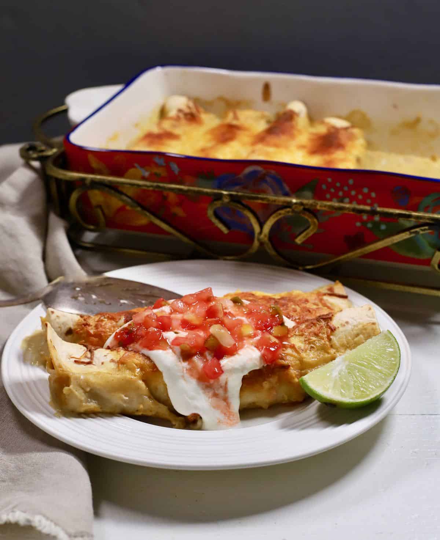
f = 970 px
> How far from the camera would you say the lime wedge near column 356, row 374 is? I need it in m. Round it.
0.49 metres
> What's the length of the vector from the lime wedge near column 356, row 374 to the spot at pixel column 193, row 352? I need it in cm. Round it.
8 centimetres
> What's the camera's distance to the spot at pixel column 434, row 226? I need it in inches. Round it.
23 inches
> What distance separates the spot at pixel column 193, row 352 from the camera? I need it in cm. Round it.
49 centimetres
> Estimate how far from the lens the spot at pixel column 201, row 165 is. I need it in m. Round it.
0.61 metres
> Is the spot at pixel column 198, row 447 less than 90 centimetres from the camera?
yes
